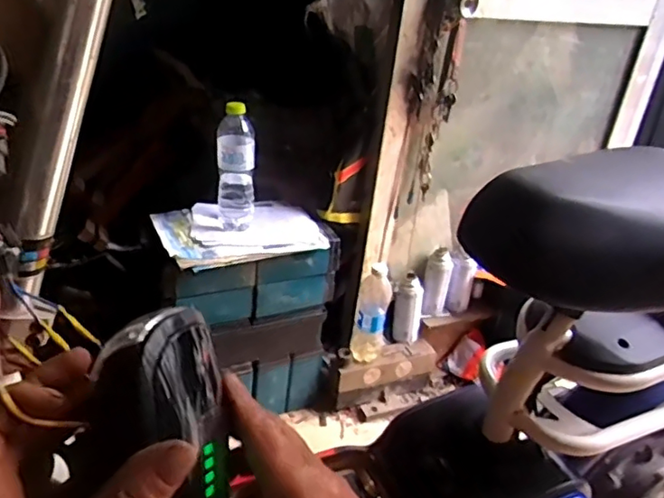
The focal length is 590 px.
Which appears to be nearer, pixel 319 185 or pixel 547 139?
pixel 319 185

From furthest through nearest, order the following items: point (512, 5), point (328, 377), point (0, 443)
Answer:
point (328, 377) → point (512, 5) → point (0, 443)

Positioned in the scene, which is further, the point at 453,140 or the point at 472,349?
the point at 472,349

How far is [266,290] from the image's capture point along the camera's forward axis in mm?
1095

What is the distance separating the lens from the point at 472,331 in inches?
58.67

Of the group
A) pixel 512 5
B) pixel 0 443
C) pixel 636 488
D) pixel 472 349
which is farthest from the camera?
pixel 472 349

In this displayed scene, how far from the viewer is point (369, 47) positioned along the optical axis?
1.35m

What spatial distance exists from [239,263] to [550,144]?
804 millimetres

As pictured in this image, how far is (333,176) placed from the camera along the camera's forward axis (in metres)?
1.15

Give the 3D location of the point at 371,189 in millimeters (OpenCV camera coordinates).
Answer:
(79, -117, 1161)

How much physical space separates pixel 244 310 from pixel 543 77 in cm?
78.5

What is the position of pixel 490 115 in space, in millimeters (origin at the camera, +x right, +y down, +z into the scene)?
(333, -283, 1239)

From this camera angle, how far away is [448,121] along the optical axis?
1152 mm

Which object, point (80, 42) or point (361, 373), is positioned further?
point (361, 373)

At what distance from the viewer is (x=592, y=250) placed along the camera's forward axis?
517 mm

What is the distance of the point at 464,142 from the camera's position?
1.24 meters

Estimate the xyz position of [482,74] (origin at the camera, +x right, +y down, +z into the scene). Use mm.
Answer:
(295, -341, 1147)

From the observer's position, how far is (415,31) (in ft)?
3.37

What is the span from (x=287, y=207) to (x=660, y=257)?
0.77 m

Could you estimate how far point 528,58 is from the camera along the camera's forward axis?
119.8 centimetres

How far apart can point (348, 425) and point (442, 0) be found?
2.823 ft

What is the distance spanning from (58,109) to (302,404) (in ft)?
3.40

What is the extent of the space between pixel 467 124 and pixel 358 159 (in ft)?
0.83
